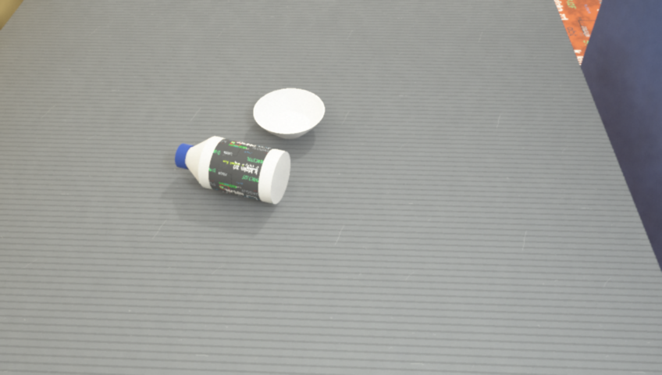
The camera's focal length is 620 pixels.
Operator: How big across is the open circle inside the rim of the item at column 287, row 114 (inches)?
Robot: 3.6 in
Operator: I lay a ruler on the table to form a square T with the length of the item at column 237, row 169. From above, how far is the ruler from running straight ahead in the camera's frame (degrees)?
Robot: 18°
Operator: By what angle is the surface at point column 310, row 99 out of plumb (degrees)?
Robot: 35°
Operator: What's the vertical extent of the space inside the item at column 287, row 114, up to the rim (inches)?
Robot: 1.0 in
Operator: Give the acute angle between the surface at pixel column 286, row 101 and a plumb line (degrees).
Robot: 39°
